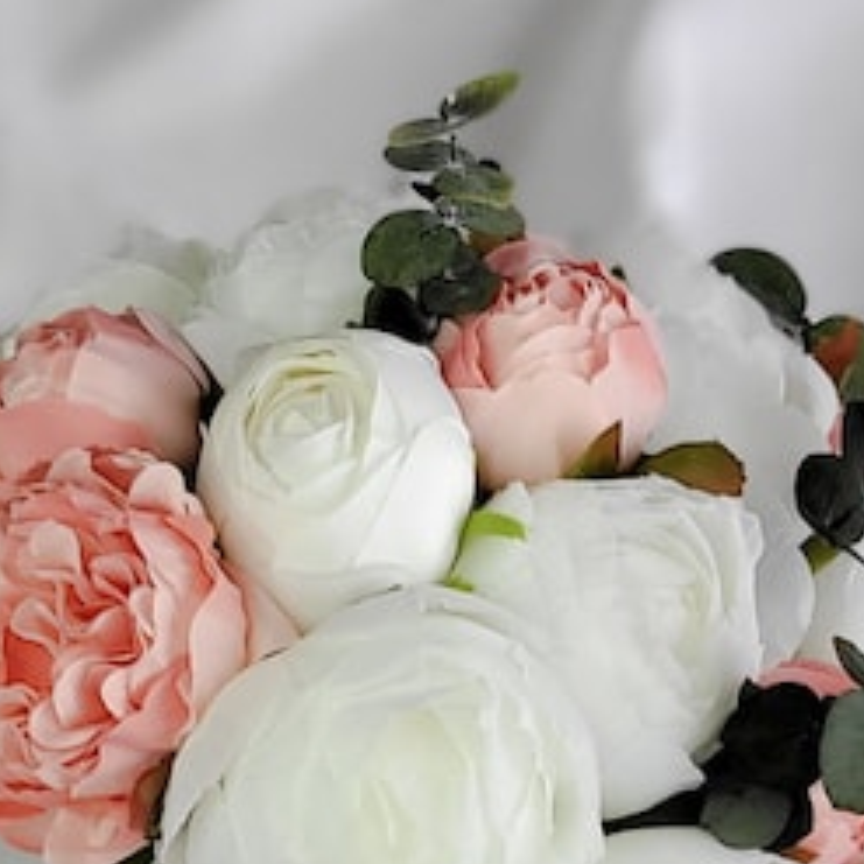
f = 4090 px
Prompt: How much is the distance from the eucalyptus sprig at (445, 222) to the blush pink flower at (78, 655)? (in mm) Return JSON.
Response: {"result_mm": 114}

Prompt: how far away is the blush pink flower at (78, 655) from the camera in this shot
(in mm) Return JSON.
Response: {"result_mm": 738}

